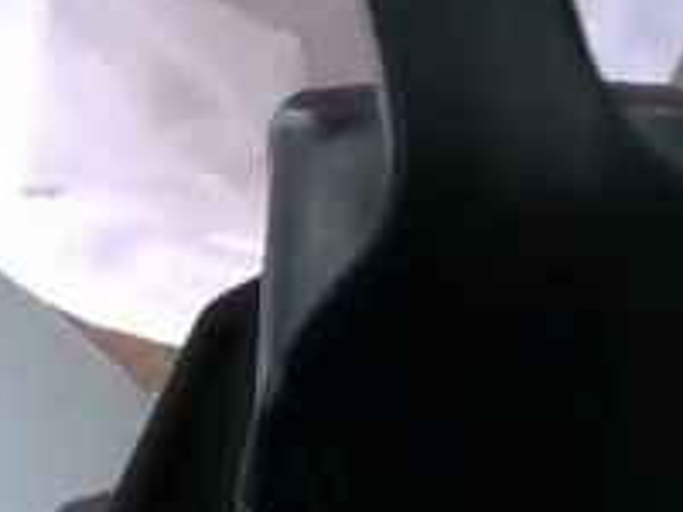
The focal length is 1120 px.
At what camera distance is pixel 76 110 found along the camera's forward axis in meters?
0.341

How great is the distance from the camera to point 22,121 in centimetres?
32.3

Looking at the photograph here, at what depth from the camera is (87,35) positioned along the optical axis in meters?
0.354

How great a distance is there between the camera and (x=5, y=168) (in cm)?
31.0

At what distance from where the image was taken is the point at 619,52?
11.78 inches
